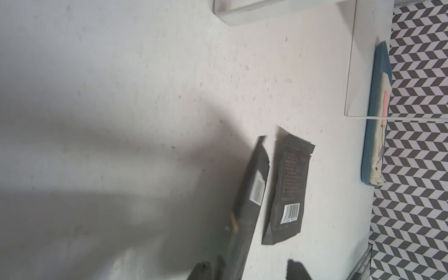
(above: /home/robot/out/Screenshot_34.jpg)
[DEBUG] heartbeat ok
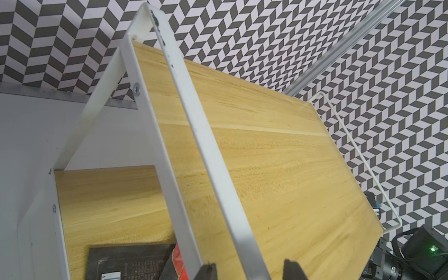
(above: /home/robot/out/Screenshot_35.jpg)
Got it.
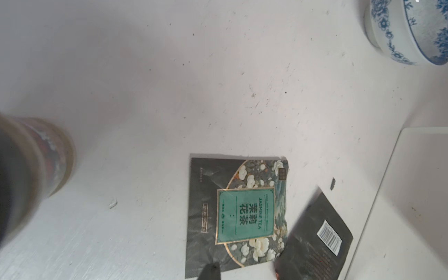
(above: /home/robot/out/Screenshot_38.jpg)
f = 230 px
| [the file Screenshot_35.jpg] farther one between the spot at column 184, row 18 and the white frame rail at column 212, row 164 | The spot at column 184, row 18. |
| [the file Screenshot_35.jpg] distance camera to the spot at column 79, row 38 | 397 millimeters. |
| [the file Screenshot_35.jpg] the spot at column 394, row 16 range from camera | 657 millimeters. |
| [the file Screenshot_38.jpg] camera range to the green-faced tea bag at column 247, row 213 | 192 millimeters. |
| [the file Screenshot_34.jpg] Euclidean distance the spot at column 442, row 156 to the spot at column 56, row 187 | 858 millimeters. |
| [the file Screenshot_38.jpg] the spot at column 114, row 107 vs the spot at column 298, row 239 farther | The spot at column 298, row 239. |
